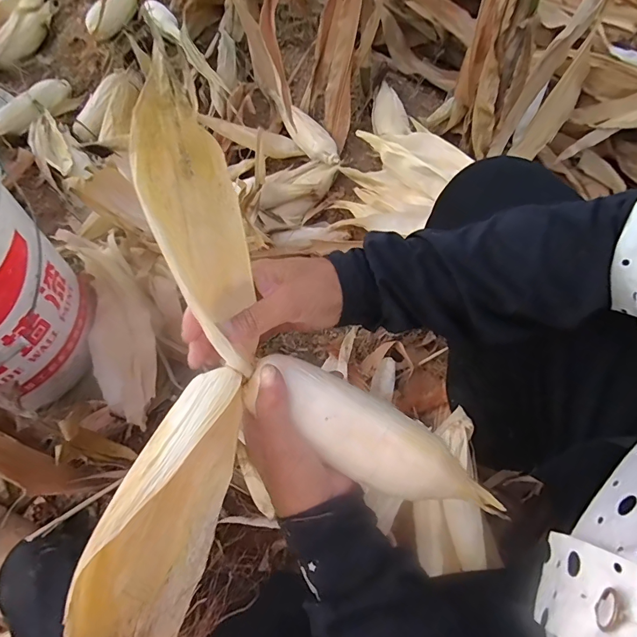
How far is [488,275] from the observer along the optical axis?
29.3 cm

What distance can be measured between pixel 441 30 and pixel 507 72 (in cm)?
37.3

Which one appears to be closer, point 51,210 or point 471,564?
point 471,564

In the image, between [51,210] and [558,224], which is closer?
[558,224]

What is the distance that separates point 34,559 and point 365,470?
0.41m

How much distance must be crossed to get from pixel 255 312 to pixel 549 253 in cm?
20.7

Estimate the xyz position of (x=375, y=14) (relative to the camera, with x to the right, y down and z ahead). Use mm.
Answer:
(93, -494, 665)

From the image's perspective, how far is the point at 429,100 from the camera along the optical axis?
0.89 metres

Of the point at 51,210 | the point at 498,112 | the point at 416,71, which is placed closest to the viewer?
the point at 498,112

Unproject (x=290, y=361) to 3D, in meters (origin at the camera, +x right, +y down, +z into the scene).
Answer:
(-0.022, 0.033, 0.313)

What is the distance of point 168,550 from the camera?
0.791 feet

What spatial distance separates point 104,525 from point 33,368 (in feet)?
1.49

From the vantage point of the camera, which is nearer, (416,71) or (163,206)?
(163,206)

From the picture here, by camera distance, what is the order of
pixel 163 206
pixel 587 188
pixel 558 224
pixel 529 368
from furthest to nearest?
pixel 587 188, pixel 529 368, pixel 558 224, pixel 163 206

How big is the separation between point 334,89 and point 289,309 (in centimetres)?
62.1

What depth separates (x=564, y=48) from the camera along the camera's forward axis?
2.146ft

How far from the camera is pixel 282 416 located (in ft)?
0.93

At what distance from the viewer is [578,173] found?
0.77 m

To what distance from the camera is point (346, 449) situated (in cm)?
29.2

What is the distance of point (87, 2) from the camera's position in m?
1.08

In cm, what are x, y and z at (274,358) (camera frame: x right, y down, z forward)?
(-3.4, 3.0, 31.0)

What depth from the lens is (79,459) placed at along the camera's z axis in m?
0.49

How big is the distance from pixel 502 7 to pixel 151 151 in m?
0.57
